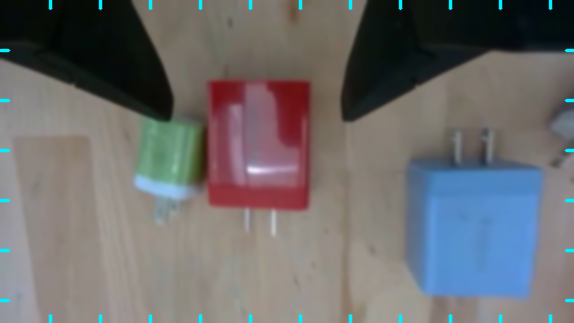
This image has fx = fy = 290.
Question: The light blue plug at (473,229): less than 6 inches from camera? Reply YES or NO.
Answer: YES.

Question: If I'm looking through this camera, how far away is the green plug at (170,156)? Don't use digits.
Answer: Five inches.

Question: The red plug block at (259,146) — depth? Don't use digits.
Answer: Five inches.

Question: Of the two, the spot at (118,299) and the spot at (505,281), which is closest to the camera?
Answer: The spot at (505,281).

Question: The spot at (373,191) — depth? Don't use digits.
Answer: Six inches.

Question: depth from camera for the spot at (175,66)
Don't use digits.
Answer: Six inches.

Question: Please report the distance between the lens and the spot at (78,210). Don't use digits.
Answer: Seven inches.

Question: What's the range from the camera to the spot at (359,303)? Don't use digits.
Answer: Six inches.

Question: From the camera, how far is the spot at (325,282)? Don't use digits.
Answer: Six inches.

